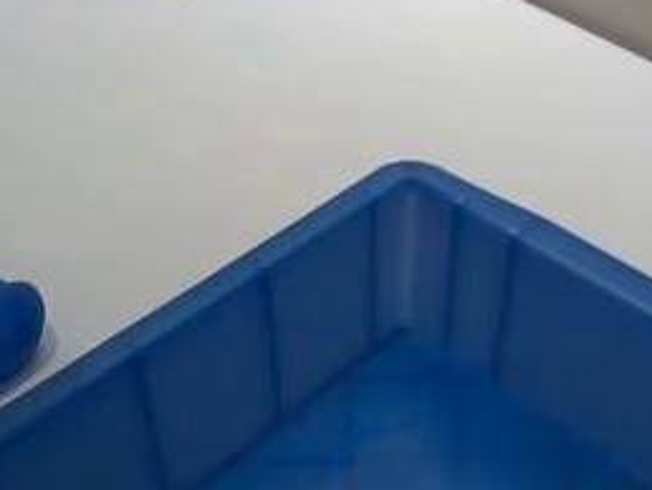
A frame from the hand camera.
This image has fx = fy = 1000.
distance camera to the box floor at pixel (365, 433): 33 cm
closest between the point at (511, 69) and the point at (511, 334): the point at (511, 334)
camera-to-point at (360, 455) distance: 33 cm
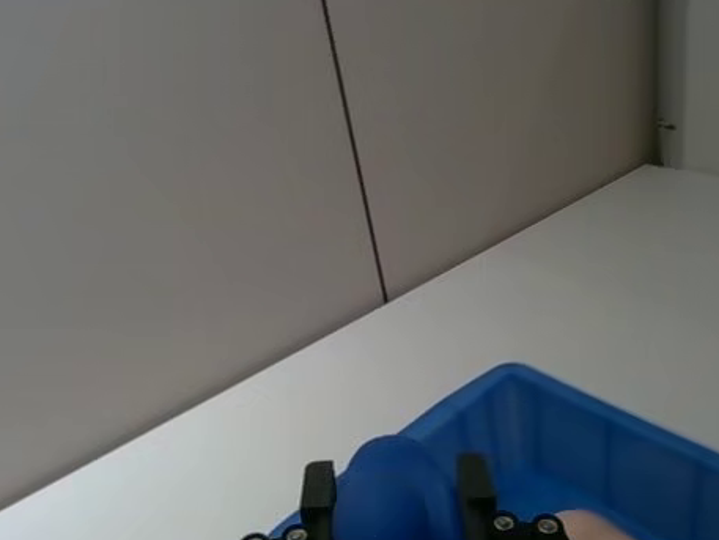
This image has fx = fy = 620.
distance camera to the rounded blue toy at pixel (394, 518): 16 cm
closest between the point at (206, 55) and the point at (592, 32): the point at (206, 55)
camera-to-point at (268, 221) distance: 52 cm
